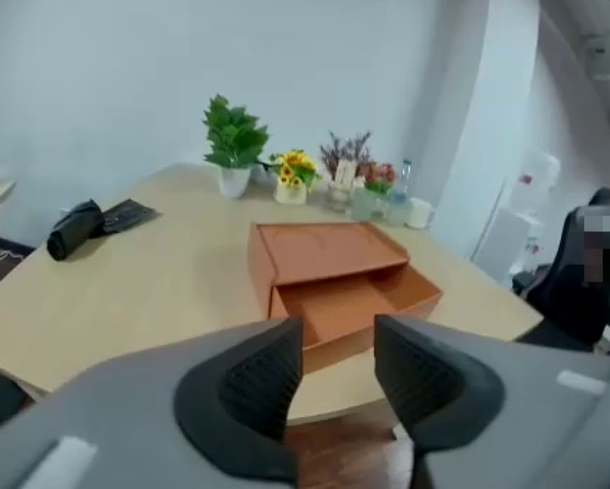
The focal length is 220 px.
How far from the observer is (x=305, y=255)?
1.055 ft

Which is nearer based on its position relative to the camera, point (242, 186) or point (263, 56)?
point (242, 186)

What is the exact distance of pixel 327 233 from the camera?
0.39m

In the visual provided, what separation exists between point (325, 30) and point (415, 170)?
3.004 feet

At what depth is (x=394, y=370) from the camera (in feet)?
0.31

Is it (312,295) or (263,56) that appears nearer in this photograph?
(312,295)

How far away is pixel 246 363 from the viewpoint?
7.9 cm

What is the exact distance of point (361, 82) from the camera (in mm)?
874

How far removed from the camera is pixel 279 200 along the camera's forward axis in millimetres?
690

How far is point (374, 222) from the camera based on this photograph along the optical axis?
68.5cm

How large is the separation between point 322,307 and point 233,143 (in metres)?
0.53

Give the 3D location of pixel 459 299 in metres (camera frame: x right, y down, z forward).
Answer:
(0.301, 0.120, 0.364)

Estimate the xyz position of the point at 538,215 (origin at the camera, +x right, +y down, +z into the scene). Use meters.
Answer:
(1.557, -0.148, 0.956)

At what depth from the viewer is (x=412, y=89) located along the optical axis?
0.90m

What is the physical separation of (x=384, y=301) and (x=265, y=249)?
8.56 inches

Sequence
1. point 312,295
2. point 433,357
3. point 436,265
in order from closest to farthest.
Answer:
point 433,357, point 312,295, point 436,265

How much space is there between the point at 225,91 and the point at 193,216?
2.324 feet
